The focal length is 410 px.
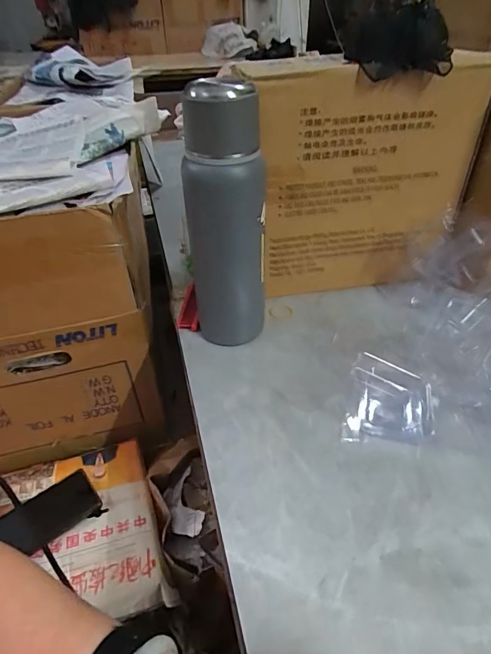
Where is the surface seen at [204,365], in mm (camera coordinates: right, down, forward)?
(-48, 46, 481)

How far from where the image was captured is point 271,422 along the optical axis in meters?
0.410

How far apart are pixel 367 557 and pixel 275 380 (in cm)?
19.5

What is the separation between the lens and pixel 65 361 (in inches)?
23.33

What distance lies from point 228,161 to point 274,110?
117 millimetres

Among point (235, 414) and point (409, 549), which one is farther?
point (235, 414)

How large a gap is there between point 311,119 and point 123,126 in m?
0.405

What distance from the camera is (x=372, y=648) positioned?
10.45 inches

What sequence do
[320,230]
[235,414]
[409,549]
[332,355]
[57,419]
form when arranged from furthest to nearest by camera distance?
[57,419] > [320,230] > [332,355] > [235,414] > [409,549]

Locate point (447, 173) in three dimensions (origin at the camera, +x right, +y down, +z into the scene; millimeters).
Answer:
(252, -191, 505)

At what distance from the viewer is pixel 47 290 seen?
0.515m

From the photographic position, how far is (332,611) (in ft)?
0.927

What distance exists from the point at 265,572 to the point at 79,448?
51.6cm

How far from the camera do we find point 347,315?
0.536 m

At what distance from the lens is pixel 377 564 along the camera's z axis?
305mm

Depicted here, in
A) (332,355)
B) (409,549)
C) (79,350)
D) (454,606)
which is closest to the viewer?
(454,606)

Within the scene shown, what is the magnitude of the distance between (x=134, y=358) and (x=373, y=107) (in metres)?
0.465

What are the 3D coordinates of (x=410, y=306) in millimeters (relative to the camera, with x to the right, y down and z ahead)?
(220, -27, 539)

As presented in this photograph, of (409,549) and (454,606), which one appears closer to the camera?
(454,606)

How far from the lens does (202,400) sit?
0.443m

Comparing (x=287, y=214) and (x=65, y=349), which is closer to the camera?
(x=287, y=214)

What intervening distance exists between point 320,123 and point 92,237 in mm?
292

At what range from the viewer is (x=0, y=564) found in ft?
0.939
